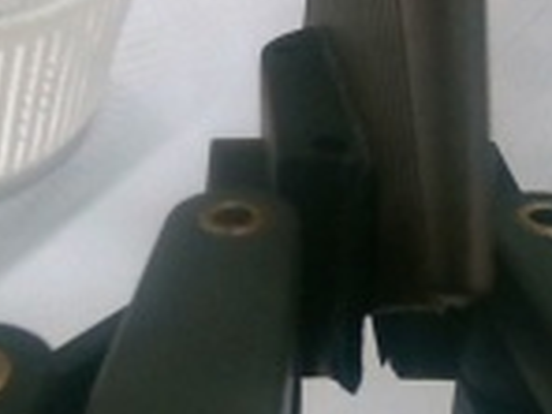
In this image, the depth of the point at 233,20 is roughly 40 cm.
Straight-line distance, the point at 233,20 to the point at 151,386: 36 cm.
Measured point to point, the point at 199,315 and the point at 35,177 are 26 cm apart.
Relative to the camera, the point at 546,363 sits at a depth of 7 cm.
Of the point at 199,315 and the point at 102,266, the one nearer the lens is the point at 199,315.
